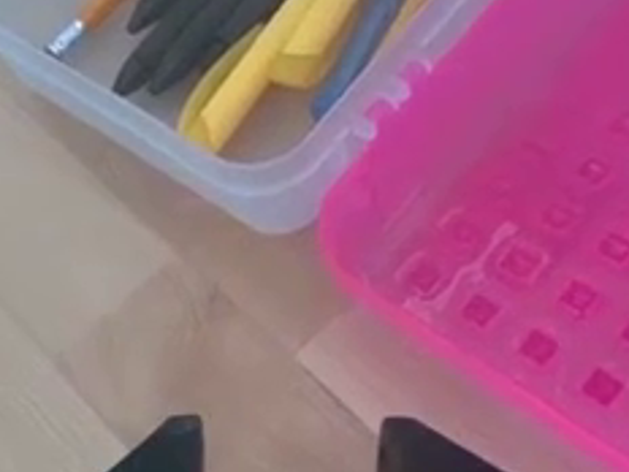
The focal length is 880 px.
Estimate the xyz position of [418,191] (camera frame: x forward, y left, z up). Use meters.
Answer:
(0.241, -0.027, 0.011)

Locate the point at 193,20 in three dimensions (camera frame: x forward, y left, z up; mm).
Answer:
(286, 39, 68)

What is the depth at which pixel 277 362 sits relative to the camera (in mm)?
229

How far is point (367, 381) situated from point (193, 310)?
0.052 meters

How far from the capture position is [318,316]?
0.774 ft

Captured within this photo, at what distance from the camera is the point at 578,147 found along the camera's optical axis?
250 millimetres

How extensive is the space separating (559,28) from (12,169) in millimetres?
169

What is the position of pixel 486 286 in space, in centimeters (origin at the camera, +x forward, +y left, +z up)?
(23.0, -4.3, -1.3)

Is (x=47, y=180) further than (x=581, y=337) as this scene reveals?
Yes

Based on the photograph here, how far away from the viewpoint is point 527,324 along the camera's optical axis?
0.734 feet

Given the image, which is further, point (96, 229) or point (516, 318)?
point (96, 229)

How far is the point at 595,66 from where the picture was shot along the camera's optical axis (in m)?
0.263

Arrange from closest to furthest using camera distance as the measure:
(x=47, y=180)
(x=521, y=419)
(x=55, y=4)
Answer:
(x=521, y=419) → (x=47, y=180) → (x=55, y=4)

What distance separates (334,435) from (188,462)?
0.430ft

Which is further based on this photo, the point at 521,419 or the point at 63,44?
the point at 63,44

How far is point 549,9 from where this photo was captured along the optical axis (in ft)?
0.856

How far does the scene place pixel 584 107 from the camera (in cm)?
25.6

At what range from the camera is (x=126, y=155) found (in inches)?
10.73

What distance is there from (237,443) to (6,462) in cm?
6.3

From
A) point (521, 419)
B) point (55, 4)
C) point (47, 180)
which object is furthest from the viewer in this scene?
point (55, 4)

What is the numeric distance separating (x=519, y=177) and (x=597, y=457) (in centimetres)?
7.8

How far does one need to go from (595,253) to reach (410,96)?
6.2 cm

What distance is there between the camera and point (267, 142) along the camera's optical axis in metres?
0.266
